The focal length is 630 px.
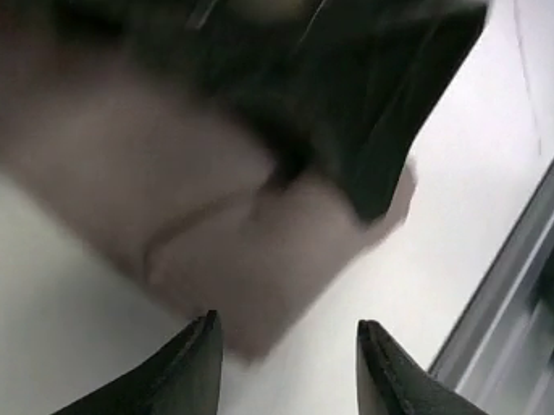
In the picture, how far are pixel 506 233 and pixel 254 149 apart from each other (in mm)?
145

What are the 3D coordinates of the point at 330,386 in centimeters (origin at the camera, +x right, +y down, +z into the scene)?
(1.9, 6.5, 22.5)

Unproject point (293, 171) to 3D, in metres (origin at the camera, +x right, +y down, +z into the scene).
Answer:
(0.006, -0.011, 0.211)

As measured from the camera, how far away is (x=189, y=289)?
0.186m

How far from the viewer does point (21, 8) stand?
142 mm

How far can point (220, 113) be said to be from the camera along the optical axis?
0.214 meters

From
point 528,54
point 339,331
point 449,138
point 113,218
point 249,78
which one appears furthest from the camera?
point 528,54

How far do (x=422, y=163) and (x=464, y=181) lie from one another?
0.090 ft

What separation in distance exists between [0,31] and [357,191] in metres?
0.109

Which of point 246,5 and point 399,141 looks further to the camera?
point 399,141

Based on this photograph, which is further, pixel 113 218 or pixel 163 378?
pixel 113 218

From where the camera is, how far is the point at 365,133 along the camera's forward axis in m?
0.177

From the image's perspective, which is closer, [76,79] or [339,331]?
[76,79]

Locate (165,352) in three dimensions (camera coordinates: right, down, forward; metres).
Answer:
(-0.021, 0.027, 0.117)

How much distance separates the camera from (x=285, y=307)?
0.187 metres

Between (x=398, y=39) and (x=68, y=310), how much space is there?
0.384 feet

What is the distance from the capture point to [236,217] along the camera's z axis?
20.2 centimetres

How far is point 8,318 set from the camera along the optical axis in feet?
0.571

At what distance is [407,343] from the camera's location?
249mm

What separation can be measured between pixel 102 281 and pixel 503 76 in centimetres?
23.0

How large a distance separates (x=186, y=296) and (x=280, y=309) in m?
0.028

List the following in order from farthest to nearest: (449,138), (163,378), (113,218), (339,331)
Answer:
(449,138) > (339,331) > (113,218) > (163,378)

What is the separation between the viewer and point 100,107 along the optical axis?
7.61 inches
